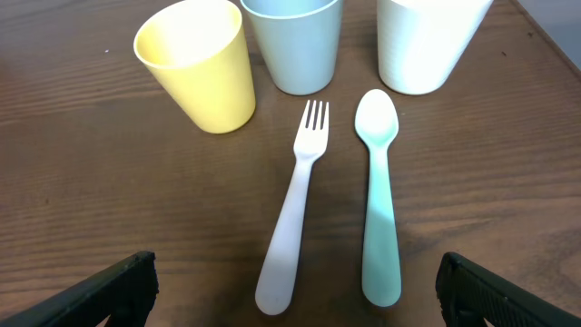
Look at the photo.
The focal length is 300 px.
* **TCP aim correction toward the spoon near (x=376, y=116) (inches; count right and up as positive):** +2.7, +0.1
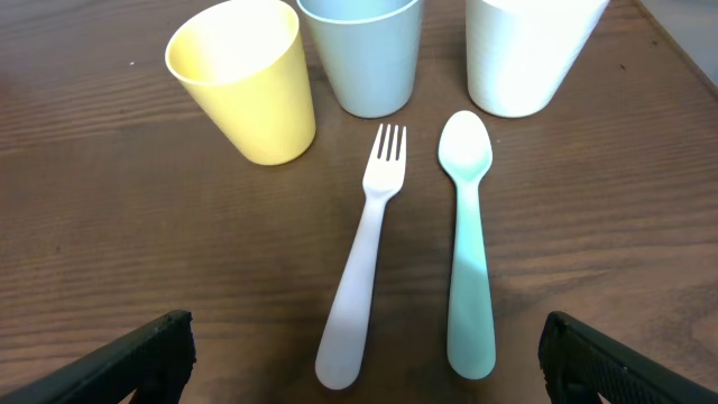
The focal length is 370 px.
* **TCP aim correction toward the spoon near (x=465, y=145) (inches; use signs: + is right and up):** +2.7, +0.1
